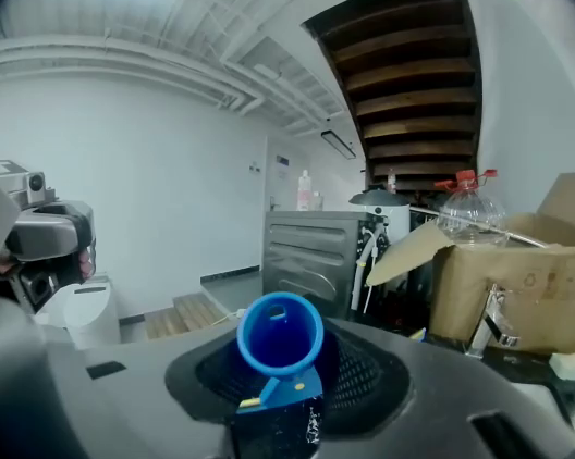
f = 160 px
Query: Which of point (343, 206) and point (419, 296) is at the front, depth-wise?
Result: point (419, 296)
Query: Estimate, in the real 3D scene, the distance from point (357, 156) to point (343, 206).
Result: approx. 1.41 meters
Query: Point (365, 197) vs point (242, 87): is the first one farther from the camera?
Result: no
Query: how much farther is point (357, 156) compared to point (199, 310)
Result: approx. 2.39 meters
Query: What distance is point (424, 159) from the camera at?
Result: approx. 1.51 meters
